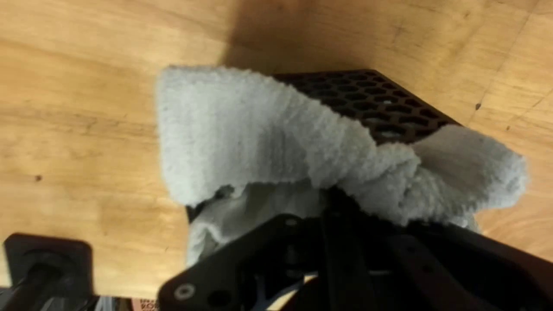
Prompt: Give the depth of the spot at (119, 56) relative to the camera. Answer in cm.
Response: 23.6 centimeters.

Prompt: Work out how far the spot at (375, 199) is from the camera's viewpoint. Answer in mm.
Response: 120 millimeters.

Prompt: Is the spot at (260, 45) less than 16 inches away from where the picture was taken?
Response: Yes.

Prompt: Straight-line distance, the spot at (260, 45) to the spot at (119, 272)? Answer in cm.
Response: 28.1 centimeters.

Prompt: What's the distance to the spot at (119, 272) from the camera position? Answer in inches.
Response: 13.5 inches.

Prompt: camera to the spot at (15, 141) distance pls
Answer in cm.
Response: 26.2 centimeters.

